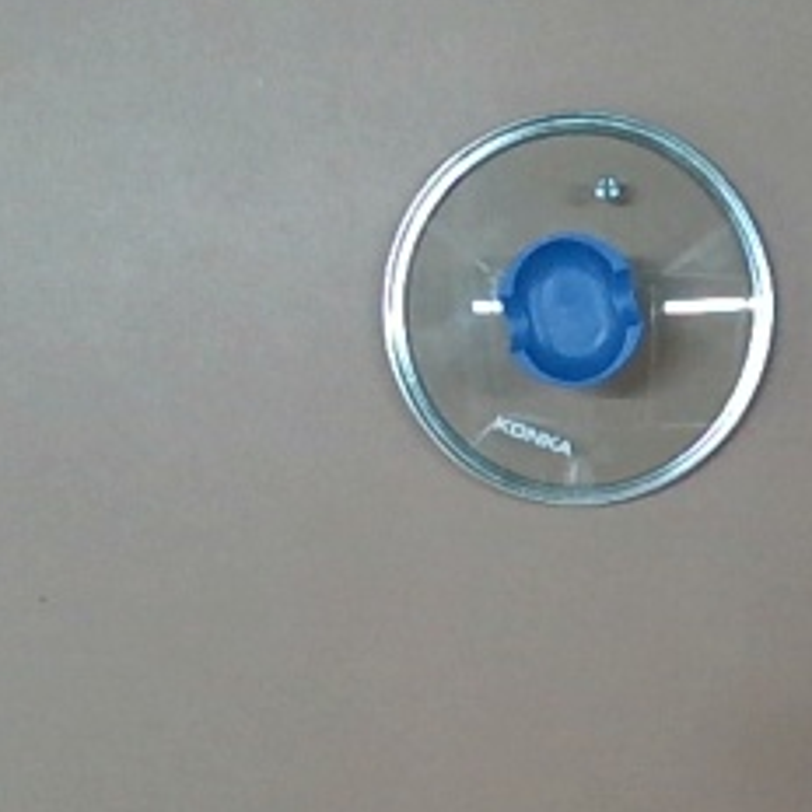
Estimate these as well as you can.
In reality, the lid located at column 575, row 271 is 17.2cm wide.
